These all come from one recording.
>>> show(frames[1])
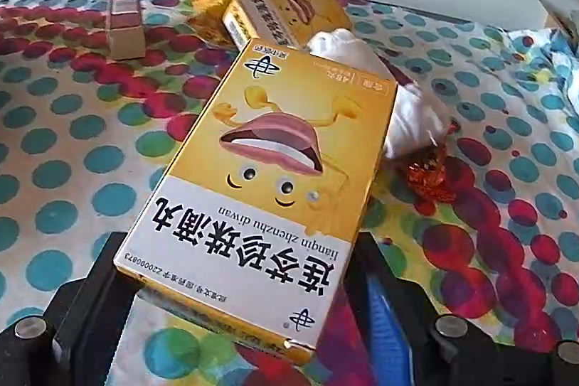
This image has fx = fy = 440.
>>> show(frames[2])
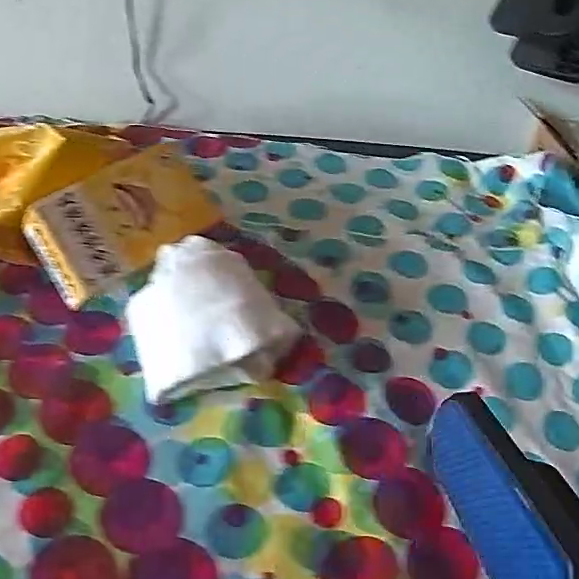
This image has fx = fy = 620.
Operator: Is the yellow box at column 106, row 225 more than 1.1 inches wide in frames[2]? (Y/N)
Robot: Y
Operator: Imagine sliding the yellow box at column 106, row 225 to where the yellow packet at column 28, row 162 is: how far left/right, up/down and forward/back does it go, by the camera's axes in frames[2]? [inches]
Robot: 2.1 inches to the left / 1.4 inches up / 2.0 inches forward
